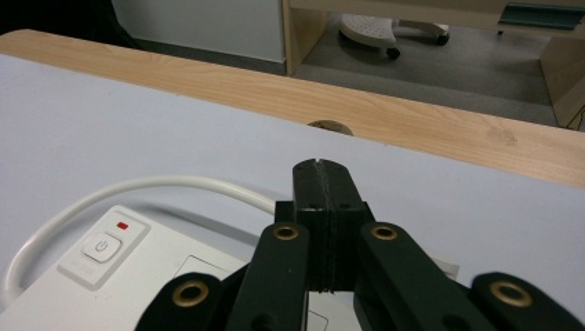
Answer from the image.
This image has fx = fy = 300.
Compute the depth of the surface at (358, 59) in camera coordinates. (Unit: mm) approximately 1643 millimeters
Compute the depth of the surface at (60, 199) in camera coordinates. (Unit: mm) approximately 210 millimeters
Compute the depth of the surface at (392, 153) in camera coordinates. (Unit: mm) approximately 230 millimeters
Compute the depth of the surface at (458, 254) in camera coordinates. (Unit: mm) approximately 173 millimeters
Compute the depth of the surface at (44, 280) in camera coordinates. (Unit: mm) approximately 143 millimeters
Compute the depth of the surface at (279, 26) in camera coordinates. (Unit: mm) approximately 1327 millimeters
